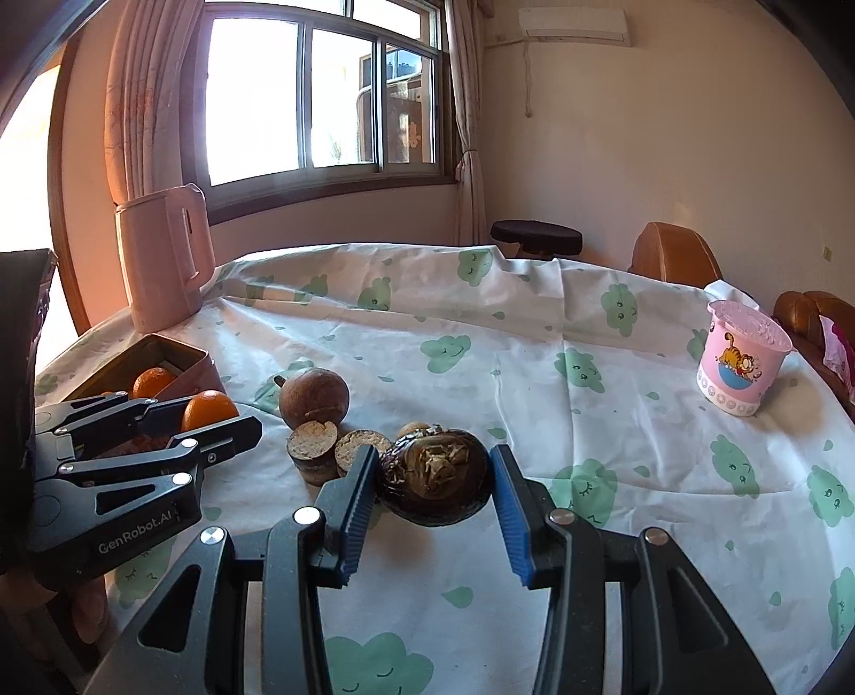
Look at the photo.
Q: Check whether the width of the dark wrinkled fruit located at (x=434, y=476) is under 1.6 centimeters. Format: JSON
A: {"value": false}
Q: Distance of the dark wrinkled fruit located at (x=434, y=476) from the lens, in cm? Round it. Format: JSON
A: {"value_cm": 10}
